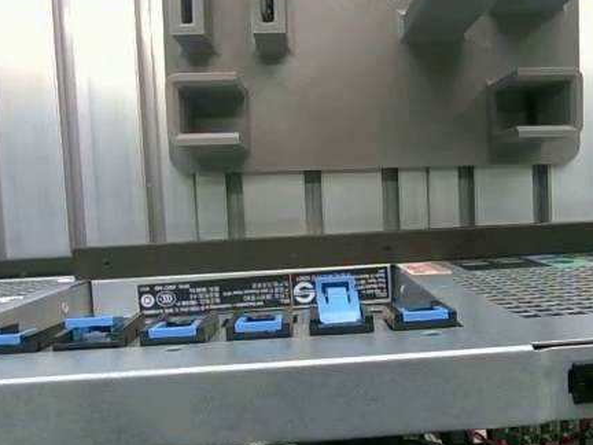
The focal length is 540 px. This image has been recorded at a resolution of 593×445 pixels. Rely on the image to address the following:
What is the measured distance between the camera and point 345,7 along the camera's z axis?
0.882 feet

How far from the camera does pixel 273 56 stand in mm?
269

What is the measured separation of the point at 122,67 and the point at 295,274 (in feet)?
0.438

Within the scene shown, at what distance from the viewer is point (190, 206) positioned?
0.916 ft

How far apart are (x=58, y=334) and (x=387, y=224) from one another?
0.590 feet

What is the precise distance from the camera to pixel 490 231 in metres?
0.259

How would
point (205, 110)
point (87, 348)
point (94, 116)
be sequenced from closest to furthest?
point (87, 348), point (205, 110), point (94, 116)

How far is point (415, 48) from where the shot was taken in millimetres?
269

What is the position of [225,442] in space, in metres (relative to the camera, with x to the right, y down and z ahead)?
(-0.014, 0.044, 0.109)

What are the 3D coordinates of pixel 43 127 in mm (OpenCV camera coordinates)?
(-125, -47, 278)

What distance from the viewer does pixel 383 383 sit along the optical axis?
0.108 metres

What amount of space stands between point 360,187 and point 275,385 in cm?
18.0

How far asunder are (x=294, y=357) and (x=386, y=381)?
0.020 m

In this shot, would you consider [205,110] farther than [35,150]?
No

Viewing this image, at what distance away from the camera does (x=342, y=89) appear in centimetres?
27.1

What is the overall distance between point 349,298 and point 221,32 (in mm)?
172

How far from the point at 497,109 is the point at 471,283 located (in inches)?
4.53

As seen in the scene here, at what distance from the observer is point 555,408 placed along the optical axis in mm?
108

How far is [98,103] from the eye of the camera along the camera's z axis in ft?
0.910

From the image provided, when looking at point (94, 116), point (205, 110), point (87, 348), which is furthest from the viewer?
point (94, 116)

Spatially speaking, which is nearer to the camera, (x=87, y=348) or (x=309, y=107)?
(x=87, y=348)

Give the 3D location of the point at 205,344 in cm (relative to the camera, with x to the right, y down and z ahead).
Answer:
(-2.1, 2.8, 12.8)

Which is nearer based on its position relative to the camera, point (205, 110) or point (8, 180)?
point (205, 110)
